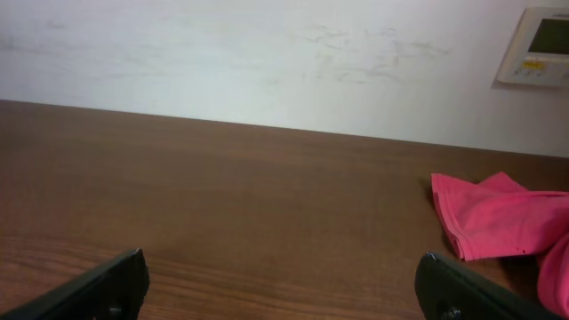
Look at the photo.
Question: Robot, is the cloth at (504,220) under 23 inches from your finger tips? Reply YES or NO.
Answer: YES

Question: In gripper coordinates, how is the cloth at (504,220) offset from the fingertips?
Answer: right 9.9 inches, down 5.0 inches, forward 7.8 inches

